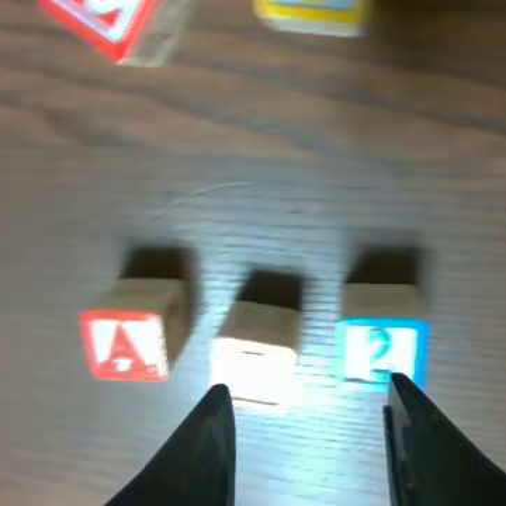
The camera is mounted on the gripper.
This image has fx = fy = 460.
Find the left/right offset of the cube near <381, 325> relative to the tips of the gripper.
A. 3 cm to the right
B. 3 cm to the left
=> A
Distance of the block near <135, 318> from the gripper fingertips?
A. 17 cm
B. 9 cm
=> B
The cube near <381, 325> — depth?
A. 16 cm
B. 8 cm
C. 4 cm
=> A
